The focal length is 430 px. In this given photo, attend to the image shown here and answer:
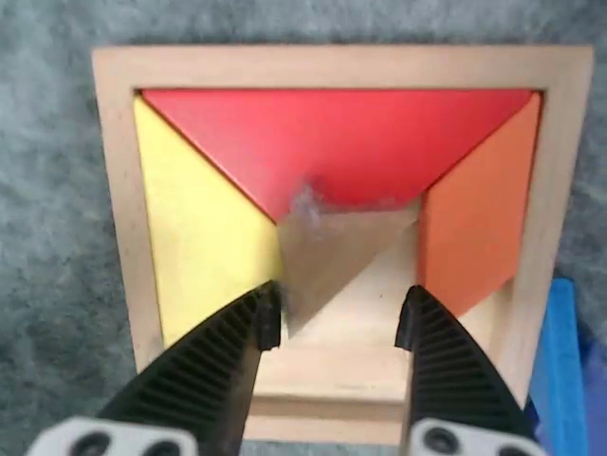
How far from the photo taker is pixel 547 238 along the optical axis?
0.118 meters

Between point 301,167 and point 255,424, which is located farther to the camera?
point 255,424

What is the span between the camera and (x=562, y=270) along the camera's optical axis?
0.129m

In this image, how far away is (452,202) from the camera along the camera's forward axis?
4.64 inches

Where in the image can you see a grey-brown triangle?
(318, 251)

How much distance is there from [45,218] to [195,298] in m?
0.055

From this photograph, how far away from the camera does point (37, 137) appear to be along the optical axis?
5.12 inches

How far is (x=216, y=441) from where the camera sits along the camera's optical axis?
0.257 feet

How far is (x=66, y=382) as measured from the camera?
0.514 ft

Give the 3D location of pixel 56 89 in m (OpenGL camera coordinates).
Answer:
(-0.074, 0.040, -0.124)

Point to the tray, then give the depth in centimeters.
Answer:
(332,66), 10.9 centimeters

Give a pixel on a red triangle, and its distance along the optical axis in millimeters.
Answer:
(341, 142), 116 millimeters

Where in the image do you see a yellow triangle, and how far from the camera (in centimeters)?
(200, 238), 13.0 centimeters

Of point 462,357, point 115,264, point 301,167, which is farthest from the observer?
point 115,264

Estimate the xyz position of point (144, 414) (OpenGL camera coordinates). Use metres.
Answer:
(-0.031, -0.034, -0.079)

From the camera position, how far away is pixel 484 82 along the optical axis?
108 mm

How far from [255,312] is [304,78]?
0.204ft

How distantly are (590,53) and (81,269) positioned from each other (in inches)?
6.28

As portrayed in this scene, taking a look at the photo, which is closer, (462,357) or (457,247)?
(462,357)

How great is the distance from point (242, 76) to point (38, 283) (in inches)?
3.95

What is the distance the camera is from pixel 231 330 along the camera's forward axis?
10.5 centimetres
